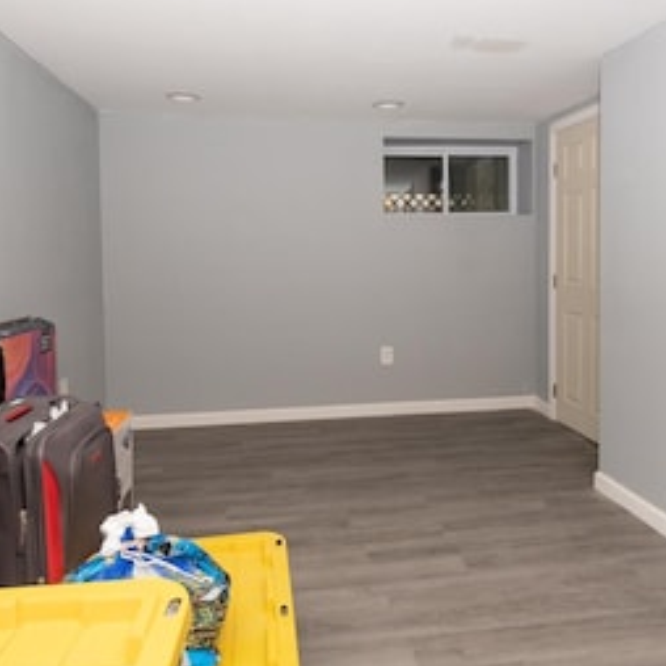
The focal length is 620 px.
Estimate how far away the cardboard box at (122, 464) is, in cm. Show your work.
Edges: (114, 408), (130, 504)
Actual size ≈ 38.8 cm
Size in pixels = √((130 - 114)² + (504 - 408)²) = 97 px
Depth = focal length · actual size / size in pixels = 620 · 38.8 / 97 = 248.0 cm
